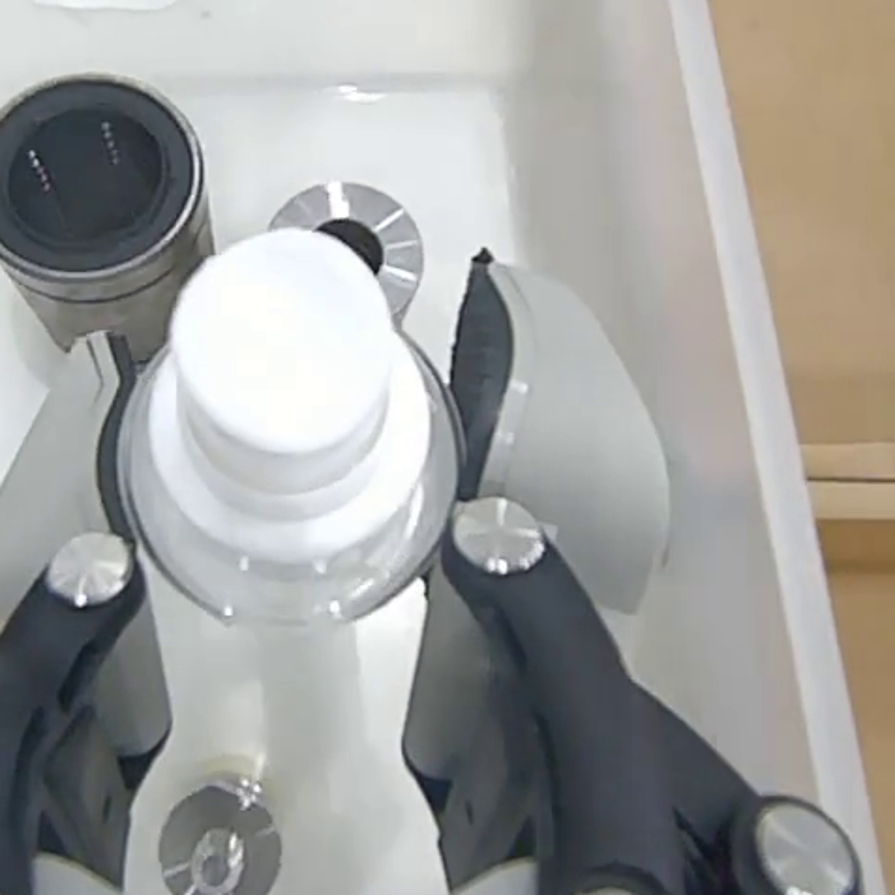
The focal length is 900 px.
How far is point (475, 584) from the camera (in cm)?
8.7
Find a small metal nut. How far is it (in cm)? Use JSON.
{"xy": [222, 856], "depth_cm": 21.5}
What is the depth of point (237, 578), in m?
0.099
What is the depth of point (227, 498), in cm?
9.2
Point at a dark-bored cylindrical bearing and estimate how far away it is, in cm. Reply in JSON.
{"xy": [83, 192], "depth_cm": 22.8}
